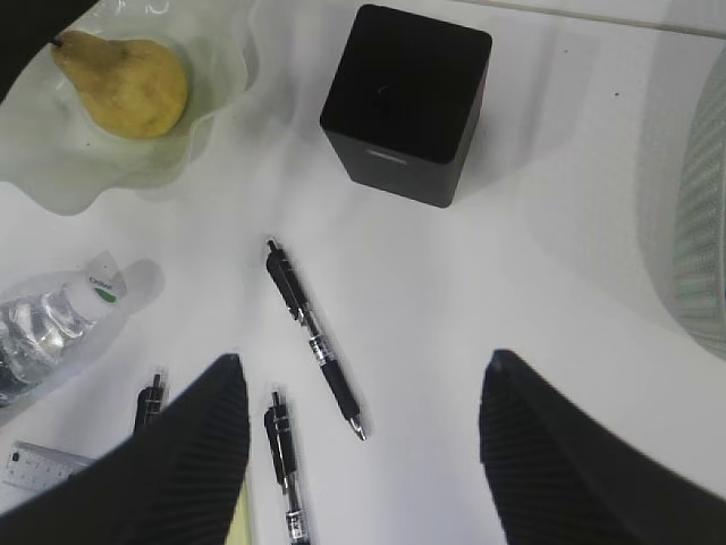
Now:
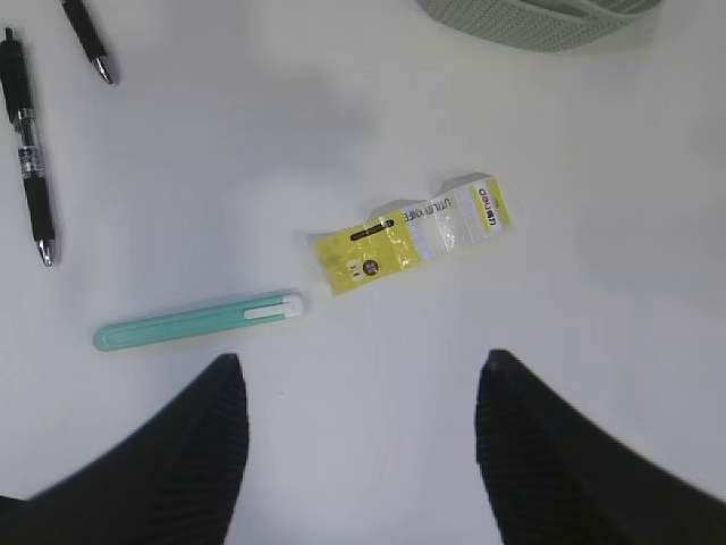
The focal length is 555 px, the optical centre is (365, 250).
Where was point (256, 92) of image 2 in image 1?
hidden
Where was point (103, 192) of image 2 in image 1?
out of view
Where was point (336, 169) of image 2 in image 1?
hidden
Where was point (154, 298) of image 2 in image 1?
out of view
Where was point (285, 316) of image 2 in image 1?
out of view
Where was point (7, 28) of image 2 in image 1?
[273, 393]
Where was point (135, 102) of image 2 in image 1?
[386, 454]
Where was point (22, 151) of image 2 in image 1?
[289, 517]
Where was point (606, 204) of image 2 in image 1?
out of view
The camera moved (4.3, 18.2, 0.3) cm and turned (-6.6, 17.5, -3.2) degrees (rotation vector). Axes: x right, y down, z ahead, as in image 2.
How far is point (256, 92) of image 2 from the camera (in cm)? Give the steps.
In image 1: hidden, so can't triangulate
Depth ≈ 37.1 cm
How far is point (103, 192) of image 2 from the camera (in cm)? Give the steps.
In image 1: out of view, so can't triangulate
Depth ≈ 35.4 cm
